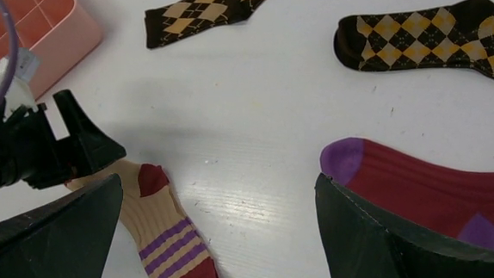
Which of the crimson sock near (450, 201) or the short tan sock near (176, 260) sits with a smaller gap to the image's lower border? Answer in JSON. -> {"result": "the short tan sock"}
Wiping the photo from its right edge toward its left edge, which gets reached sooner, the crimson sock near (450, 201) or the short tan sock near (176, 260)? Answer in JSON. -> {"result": "the crimson sock"}
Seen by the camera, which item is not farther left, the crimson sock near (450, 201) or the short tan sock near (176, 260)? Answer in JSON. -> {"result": "the crimson sock"}
